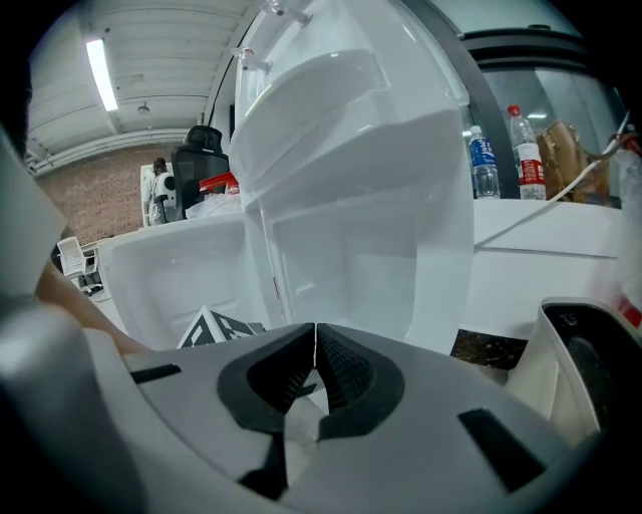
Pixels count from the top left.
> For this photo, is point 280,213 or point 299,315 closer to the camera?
From the camera's viewpoint, the closer of point 280,213 and point 299,315 is point 280,213.
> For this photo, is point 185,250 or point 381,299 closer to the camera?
From the camera's viewpoint, the closer of point 185,250 and point 381,299 is point 185,250.
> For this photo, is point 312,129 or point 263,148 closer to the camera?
From the camera's viewpoint, the closer of point 312,129 and point 263,148 is point 312,129.
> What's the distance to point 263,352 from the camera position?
The estimated depth of point 263,352 from the camera is 6.3 cm.
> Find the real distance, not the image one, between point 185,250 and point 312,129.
In the real scene, point 185,250 and point 312,129 are separated by 26.7 cm, point to point.
